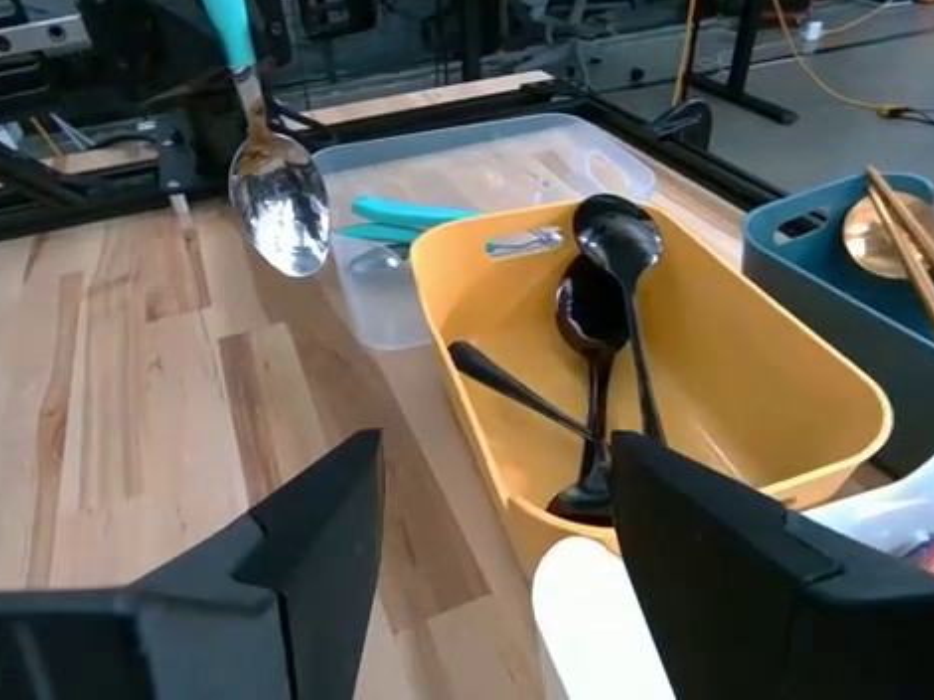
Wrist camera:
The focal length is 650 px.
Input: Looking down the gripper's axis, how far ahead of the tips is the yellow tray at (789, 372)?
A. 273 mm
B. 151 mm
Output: B. 151 mm
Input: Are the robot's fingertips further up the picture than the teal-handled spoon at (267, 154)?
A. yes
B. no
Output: B. no
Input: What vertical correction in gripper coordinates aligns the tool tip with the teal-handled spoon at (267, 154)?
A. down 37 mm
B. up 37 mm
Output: B. up 37 mm
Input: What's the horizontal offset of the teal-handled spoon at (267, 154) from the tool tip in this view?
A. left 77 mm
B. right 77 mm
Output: A. left 77 mm
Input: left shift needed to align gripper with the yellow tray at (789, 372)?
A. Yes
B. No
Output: B. No
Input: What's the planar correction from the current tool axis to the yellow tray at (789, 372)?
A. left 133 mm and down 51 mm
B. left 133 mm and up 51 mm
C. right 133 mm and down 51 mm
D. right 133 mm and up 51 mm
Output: C. right 133 mm and down 51 mm
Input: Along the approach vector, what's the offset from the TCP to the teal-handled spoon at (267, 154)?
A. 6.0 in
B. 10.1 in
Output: A. 6.0 in
